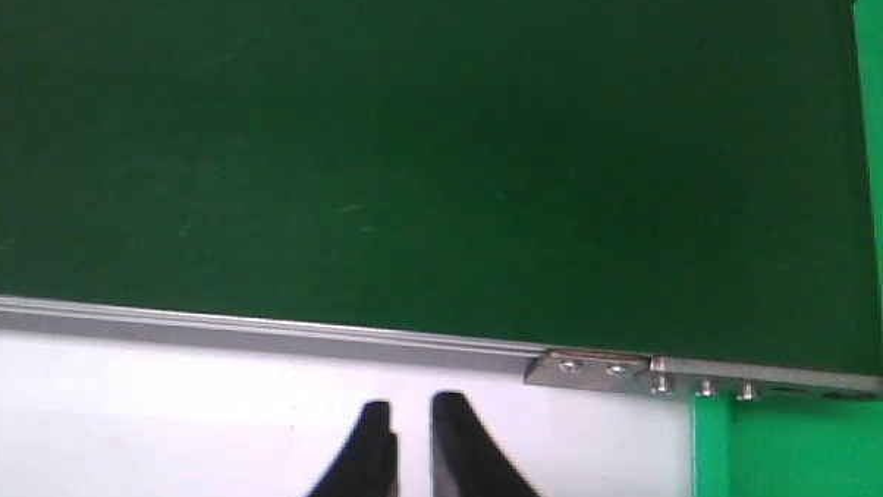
Say whether the arm needs to shift left or right to align with the green tray at (786, 466).
Right

What is the projected distance from the fingertips to the green tray at (786, 466) along the approach direction? Answer in cm.
14.9 centimeters

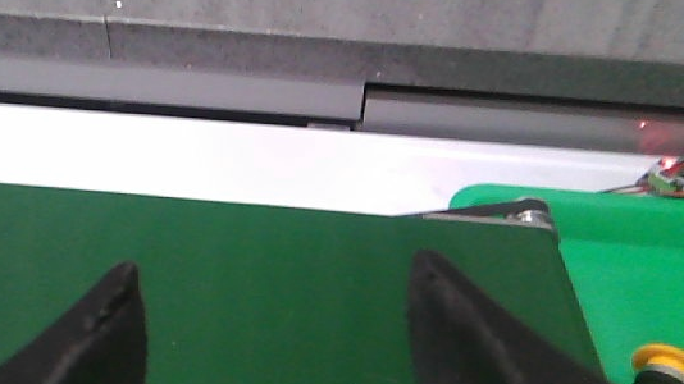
Say whether the arm needs to shift left or right to align with the green tray at (623, 242).
Right

What is the projected distance from the fingertips to the green tray at (623, 242) along the approach direction? Answer in cm.
30.9 centimeters

